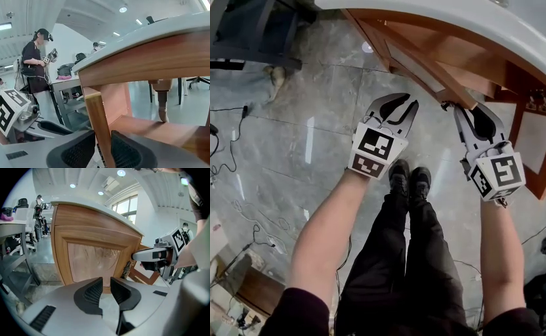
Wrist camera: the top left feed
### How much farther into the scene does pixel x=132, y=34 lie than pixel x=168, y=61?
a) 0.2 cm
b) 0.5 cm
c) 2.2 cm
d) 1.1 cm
c

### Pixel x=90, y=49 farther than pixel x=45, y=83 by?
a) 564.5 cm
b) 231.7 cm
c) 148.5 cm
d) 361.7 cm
d

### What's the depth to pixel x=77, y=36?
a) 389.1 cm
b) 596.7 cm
a

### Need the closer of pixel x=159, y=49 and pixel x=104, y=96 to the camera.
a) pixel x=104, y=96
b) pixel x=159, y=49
b

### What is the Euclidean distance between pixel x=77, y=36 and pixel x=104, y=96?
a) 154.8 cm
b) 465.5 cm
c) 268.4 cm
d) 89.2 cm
b

